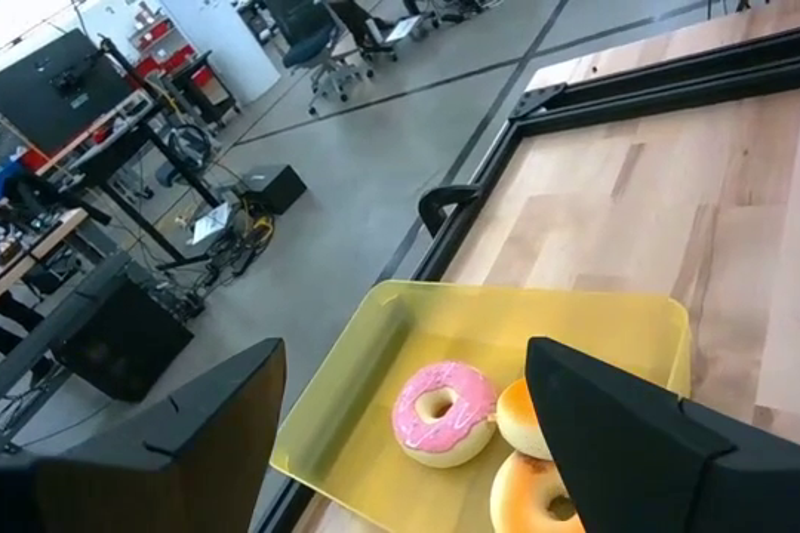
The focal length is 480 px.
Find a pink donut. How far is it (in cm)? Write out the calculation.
Position in the image: (443, 407)
Endpoints: (444, 363), (444, 467)
Span in the image = 467 − 363 = 104 px
Real span ≈ 7.7 cm
Distance = focal length × real span ÷ span in the image = 480 × 7.7 ÷ 104 = 35.5 cm
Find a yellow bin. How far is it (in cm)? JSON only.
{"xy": [421, 324], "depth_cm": 45.5}
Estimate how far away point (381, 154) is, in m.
3.178
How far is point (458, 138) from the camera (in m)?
2.771
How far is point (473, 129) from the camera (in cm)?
274.1
